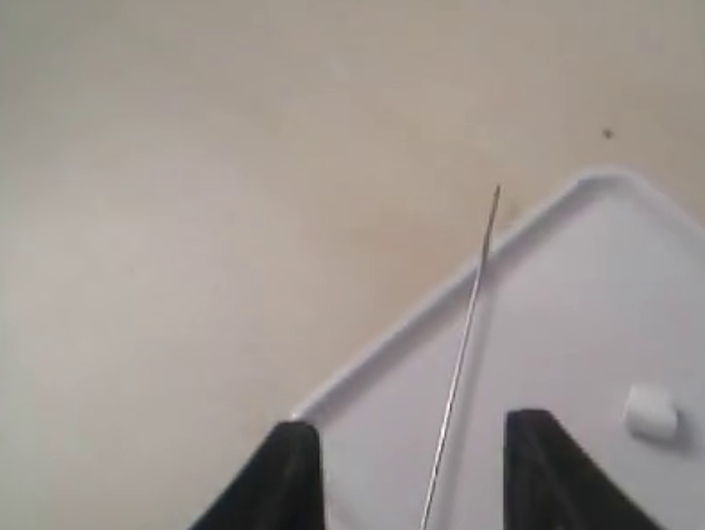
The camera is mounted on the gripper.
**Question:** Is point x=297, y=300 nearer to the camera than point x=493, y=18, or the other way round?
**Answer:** point x=297, y=300

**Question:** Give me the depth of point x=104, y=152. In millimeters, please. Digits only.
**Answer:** 569

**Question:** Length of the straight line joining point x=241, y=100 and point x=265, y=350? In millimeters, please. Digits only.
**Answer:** 176

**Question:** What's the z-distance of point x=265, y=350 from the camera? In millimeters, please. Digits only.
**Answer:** 493

